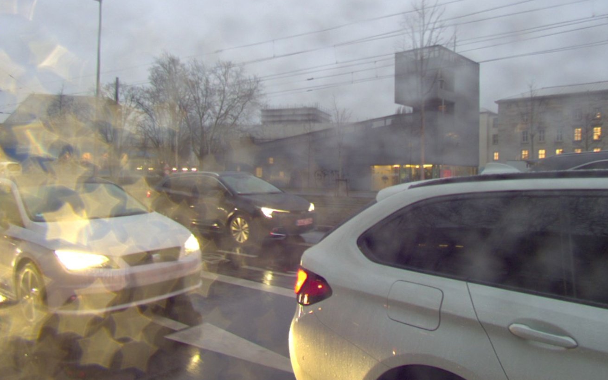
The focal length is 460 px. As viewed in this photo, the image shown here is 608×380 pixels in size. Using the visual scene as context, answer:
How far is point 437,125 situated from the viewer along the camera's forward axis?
42.3 metres

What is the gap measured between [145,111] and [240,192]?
195 ft

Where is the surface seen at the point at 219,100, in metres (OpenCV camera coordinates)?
(-14.30, -14.64, 77.50)

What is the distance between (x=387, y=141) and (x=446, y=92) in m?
7.22

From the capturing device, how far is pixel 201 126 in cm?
7615

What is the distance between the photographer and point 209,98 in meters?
71.2

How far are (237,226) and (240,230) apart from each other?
0.11 m

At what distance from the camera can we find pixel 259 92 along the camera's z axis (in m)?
77.2

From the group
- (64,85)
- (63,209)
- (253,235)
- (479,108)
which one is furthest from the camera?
(479,108)

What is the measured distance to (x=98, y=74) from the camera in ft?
64.6

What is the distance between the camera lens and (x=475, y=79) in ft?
158

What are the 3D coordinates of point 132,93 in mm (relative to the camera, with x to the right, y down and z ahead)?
(-27556, -15217, 74147)

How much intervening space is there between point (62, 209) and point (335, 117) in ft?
68.4

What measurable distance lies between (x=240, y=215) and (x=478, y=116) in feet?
148

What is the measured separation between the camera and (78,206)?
6274 millimetres

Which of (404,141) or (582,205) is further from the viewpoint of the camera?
(404,141)

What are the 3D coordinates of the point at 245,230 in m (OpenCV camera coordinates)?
(-1.14, 0.76, 9.08)

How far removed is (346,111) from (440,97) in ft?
65.8

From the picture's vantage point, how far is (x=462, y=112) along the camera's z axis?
46010 mm

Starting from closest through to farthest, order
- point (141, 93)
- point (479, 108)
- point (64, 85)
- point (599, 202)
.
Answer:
point (599, 202)
point (64, 85)
point (479, 108)
point (141, 93)

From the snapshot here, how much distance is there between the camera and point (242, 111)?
78992 millimetres

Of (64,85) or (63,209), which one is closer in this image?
(63,209)

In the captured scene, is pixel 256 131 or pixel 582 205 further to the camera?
pixel 256 131
